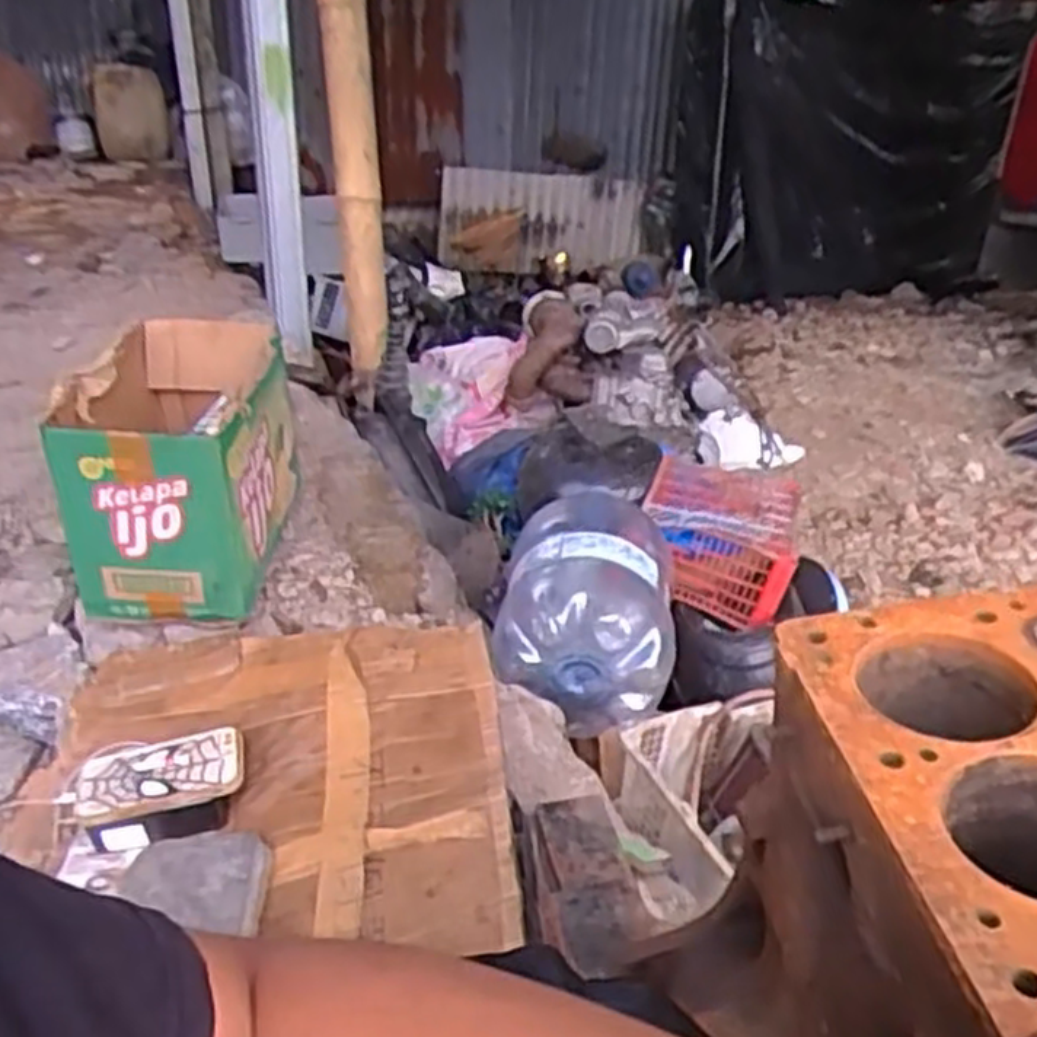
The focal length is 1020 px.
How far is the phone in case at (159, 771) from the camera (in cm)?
98.8
